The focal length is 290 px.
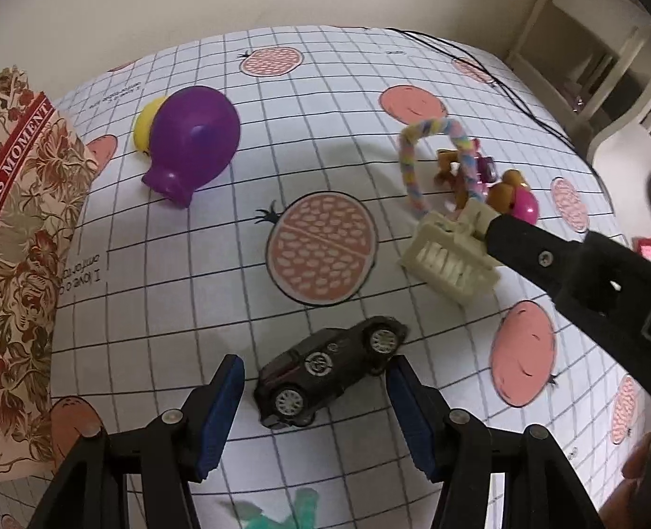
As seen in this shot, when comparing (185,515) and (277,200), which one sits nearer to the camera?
(185,515)

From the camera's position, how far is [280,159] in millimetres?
183

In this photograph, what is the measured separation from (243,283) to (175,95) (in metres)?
0.115

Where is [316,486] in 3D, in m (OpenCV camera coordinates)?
(-0.003, 0.108, 0.111)

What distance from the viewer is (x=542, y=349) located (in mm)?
150

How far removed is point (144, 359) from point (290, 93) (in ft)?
0.737

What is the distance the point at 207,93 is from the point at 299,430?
183 millimetres

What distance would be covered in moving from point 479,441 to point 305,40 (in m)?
0.373

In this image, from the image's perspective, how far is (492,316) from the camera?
0.154 metres

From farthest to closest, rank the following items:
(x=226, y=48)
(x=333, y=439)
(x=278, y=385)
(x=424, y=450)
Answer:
(x=226, y=48) > (x=333, y=439) > (x=278, y=385) > (x=424, y=450)

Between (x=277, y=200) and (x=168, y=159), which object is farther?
(x=277, y=200)

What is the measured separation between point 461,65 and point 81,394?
19.55 inches

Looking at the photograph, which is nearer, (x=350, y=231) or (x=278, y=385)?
(x=278, y=385)

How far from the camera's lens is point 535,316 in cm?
15.8

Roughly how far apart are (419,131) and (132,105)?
0.846 ft

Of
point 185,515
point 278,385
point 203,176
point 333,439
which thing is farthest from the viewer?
point 203,176

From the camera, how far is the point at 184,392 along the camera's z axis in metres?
0.123

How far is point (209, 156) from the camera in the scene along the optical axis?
14.2 centimetres

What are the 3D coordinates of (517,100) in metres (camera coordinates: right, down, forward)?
(0.249, -0.217, 0.269)

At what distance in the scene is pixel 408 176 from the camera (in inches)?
6.35

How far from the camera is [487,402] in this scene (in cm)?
13.4

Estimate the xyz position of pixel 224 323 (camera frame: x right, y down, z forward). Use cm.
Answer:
(-5.2, 2.9, 13.9)

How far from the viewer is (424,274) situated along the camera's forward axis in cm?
15.6
